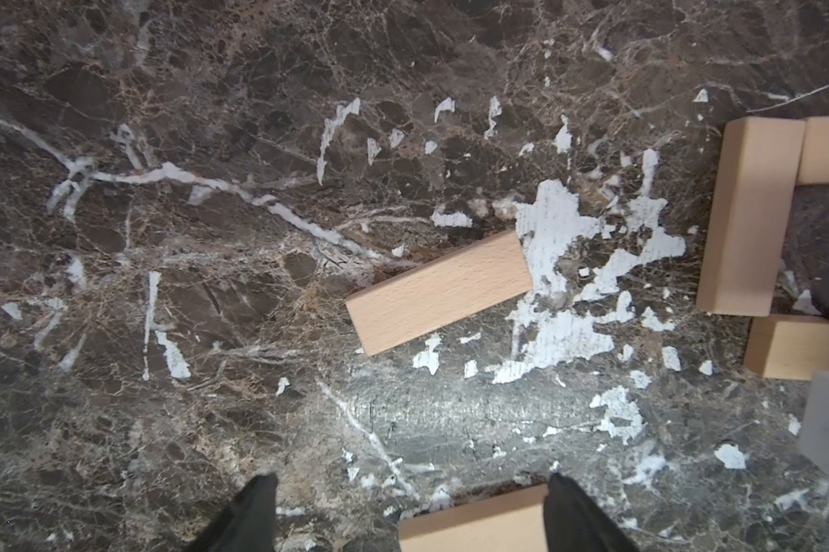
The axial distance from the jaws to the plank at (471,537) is 6.7 cm.
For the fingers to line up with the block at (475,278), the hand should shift 3.1 cm right.
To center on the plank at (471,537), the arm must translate right.
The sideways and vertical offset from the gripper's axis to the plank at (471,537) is 3.3 cm right and 12.5 cm down.
